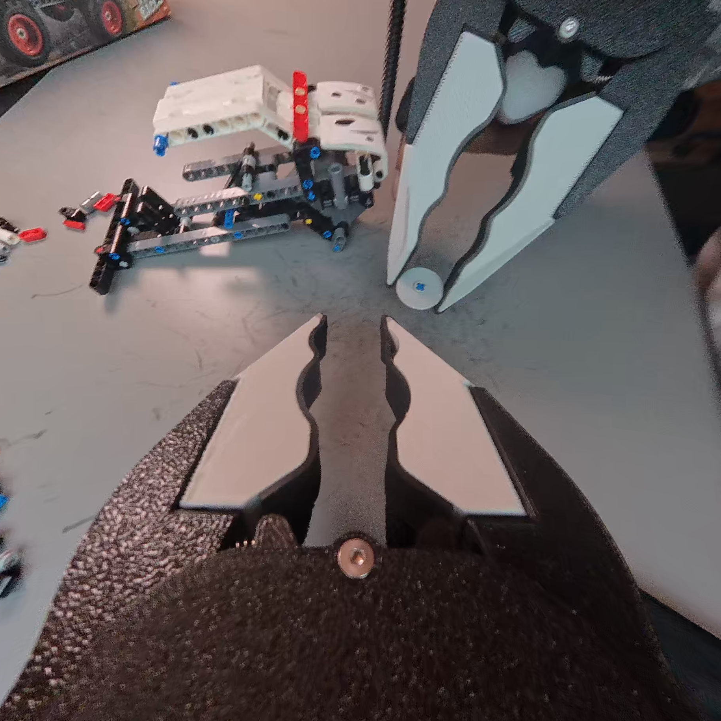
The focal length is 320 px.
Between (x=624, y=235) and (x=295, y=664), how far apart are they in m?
0.298

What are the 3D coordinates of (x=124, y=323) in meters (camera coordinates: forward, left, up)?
(0.197, 0.149, 0.024)

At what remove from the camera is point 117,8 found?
0.331 meters

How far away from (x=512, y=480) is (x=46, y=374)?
0.800 ft

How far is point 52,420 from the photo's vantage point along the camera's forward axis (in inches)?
6.71

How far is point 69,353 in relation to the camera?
0.616 ft

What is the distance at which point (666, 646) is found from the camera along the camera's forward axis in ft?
0.392

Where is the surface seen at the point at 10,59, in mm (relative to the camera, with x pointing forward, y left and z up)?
(297, 344, 295)

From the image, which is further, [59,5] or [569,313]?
[59,5]

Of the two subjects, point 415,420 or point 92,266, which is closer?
point 415,420

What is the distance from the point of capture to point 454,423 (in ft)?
0.273

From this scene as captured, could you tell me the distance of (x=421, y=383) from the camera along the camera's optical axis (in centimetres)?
9.6

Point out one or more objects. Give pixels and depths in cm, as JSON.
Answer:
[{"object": "half-built truck", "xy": [246, 171], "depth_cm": 18.0}, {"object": "picture box", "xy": [58, 20], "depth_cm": 30.5}]

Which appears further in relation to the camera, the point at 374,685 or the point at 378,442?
the point at 378,442

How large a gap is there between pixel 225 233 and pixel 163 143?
0.201 ft

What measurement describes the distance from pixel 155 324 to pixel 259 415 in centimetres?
15.6

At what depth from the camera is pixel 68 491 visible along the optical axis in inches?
6.13

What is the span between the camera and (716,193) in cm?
32.4
